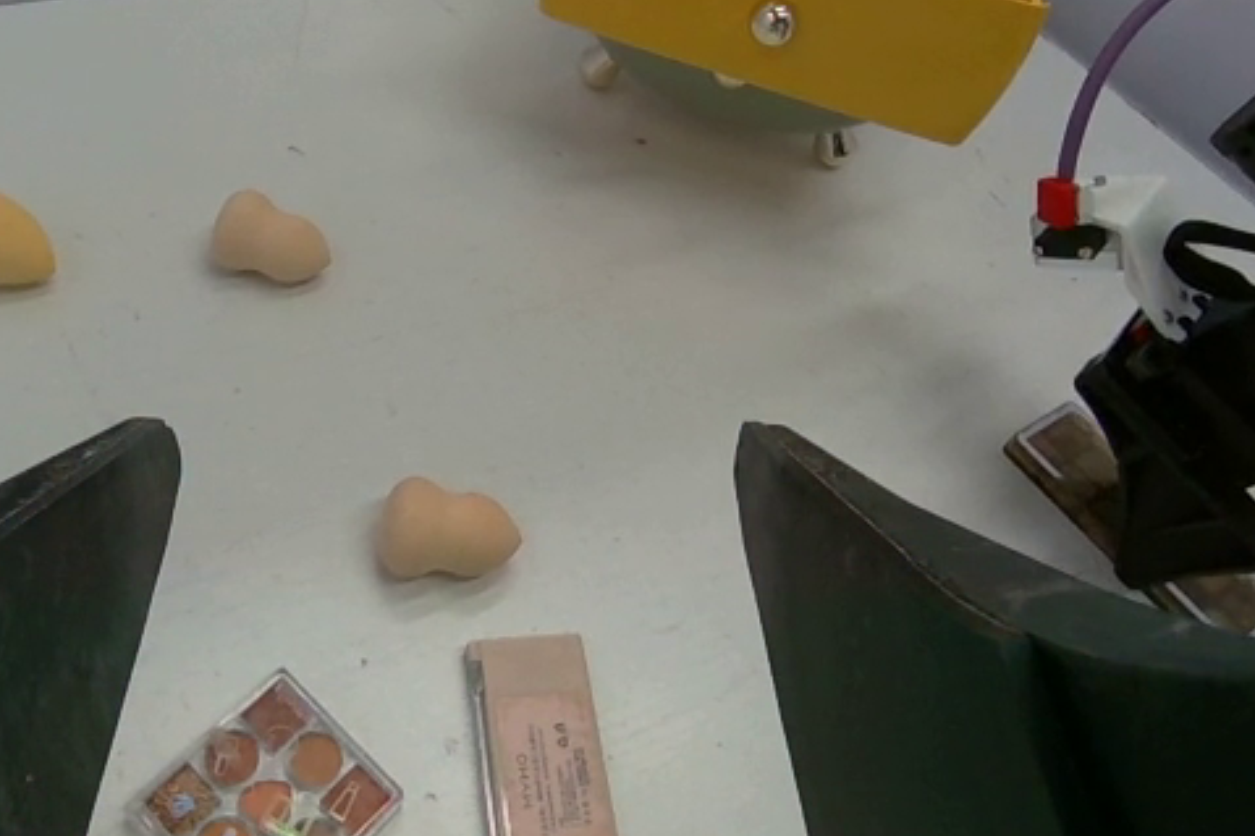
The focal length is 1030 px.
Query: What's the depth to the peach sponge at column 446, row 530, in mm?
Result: 400 mm
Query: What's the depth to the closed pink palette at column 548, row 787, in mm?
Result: 366 mm
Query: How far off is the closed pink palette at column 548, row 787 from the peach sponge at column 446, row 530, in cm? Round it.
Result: 10 cm
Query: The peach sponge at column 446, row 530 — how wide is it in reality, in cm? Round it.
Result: 3 cm
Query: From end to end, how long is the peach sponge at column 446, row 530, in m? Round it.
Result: 0.06 m
